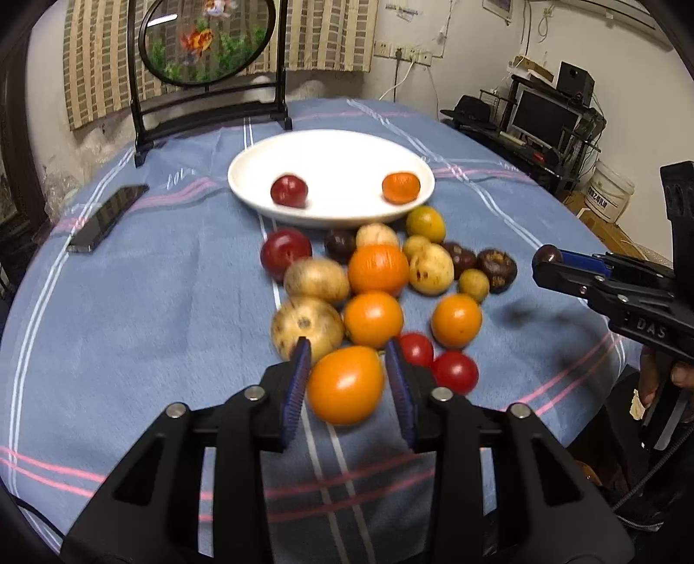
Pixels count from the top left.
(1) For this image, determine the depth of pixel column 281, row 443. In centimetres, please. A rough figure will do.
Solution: 6 centimetres
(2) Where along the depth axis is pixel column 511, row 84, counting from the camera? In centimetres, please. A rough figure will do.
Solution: 112 centimetres
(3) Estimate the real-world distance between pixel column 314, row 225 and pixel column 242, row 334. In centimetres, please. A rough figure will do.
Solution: 12 centimetres
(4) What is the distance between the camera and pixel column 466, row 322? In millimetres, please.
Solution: 165 millimetres
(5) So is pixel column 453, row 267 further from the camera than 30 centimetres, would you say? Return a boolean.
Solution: false
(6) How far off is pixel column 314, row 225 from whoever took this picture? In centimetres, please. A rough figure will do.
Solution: 24 centimetres
